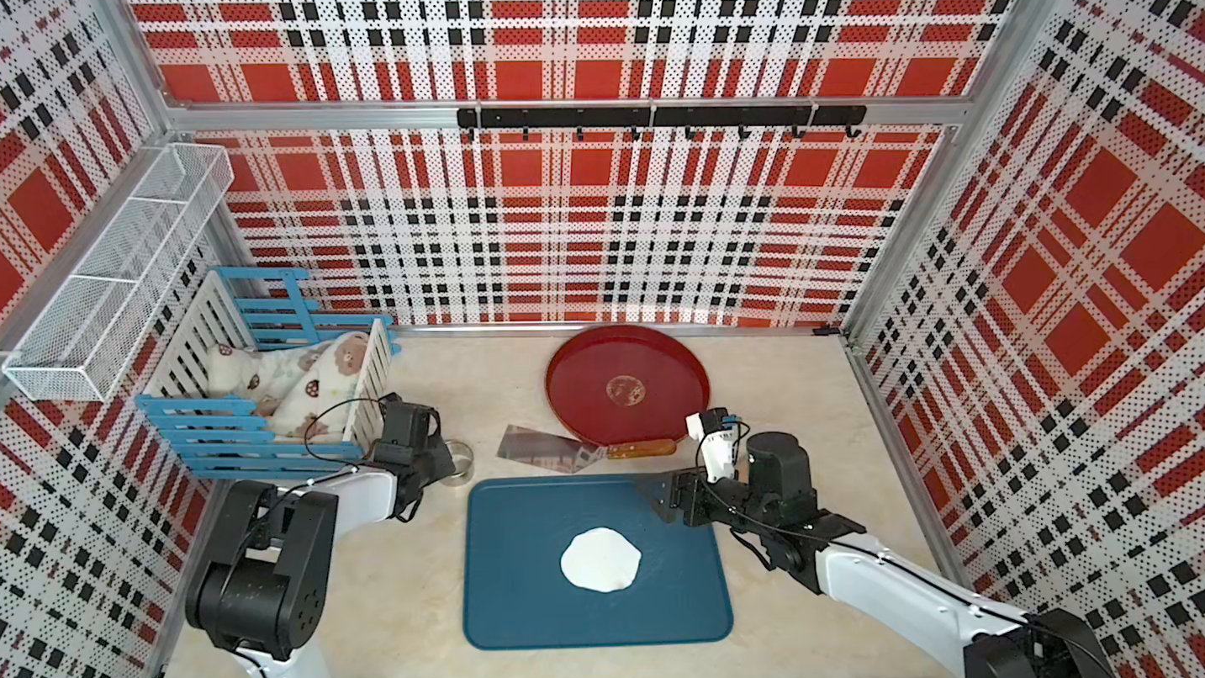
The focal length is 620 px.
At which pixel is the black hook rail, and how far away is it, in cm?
(795, 118), 90.5 cm
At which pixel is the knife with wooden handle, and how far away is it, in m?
(571, 455), 1.053 m
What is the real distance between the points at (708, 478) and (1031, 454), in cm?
46.4
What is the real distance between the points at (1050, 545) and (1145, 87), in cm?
55.0
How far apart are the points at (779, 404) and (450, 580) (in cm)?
65.8
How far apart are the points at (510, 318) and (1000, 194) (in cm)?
83.8
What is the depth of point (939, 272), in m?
1.025
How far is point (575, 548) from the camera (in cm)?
93.5
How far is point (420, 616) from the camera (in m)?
0.878
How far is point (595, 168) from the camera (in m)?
1.016
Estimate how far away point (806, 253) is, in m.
1.153
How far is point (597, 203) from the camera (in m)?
1.078
